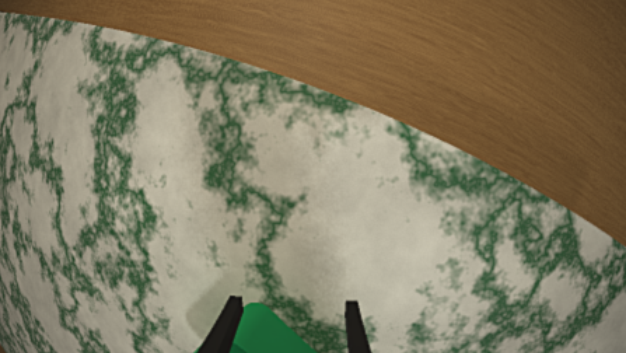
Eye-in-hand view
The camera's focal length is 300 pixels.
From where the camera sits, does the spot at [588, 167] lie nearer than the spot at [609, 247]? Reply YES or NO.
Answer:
NO.
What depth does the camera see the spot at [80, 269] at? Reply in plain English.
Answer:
About 12.1 inches.
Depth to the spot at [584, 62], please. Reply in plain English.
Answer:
It's about 25.6 inches away.
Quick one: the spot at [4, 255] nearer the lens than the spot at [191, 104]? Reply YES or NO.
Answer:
NO.
